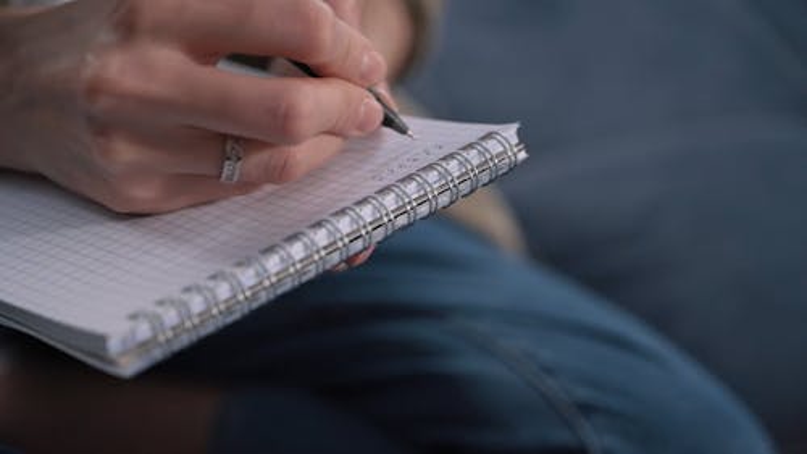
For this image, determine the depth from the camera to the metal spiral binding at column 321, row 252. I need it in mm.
Maybe 453 mm.

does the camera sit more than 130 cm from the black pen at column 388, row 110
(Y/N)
N

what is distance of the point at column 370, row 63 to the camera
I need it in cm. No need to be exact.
I'd say 49 cm.

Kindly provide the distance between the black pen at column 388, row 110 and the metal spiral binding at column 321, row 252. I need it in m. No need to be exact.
approx 0.07 m

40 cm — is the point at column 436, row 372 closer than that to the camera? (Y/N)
N

